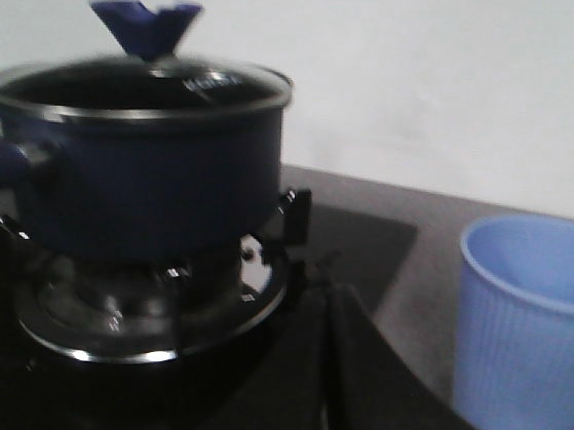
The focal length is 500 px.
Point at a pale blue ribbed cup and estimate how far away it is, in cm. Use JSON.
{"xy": [549, 323], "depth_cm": 19.6}
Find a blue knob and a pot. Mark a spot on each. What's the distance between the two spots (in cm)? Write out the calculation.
Blue knob: pixel (147, 23), depth ~ 28.1 cm
Pot: pixel (145, 180), depth ~ 25.0 cm
Offset in the image plane ~ 8.8 cm
Depth offset = 28.1 - 25.0 = 3.1 cm
Distance = sqrt(offset in the image plane**2 + depth offset**2) = sqrt(8.8**2 + 3.1**2) = 9.3 cm
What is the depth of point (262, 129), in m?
0.282
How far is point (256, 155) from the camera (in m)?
0.284
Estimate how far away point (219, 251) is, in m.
0.303
